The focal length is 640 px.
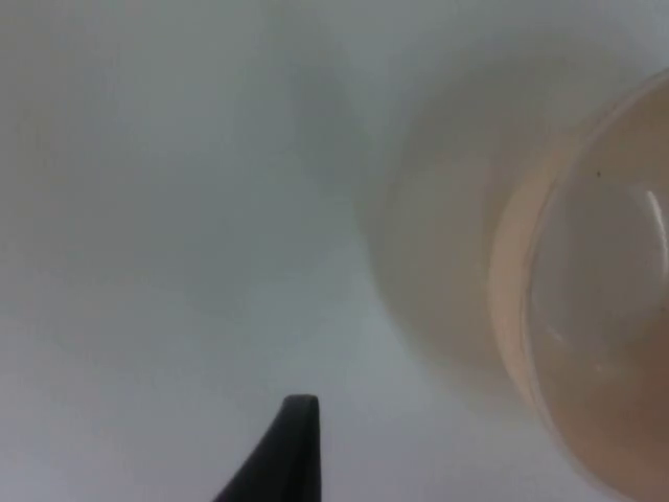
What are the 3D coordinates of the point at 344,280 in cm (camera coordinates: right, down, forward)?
(0.2, 0.7, 24.2)

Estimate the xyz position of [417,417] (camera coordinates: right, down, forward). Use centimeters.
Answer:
(3.2, 6.2, 25.7)

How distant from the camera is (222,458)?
0.240 meters

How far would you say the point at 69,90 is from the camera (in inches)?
8.34

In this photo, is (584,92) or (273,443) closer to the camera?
(273,443)

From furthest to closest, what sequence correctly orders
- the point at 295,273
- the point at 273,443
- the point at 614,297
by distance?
the point at 614,297, the point at 295,273, the point at 273,443

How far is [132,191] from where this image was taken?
21.8cm

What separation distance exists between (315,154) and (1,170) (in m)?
0.104

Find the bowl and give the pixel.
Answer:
(585, 314)

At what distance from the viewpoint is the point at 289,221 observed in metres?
0.234

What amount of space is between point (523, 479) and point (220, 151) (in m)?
0.183

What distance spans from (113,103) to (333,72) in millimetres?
77

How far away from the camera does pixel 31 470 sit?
0.735 ft

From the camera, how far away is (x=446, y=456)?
10.33 inches

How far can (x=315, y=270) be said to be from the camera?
0.239 metres

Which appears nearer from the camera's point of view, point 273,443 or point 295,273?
point 273,443

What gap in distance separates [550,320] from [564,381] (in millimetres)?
25

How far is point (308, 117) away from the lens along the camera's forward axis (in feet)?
0.758
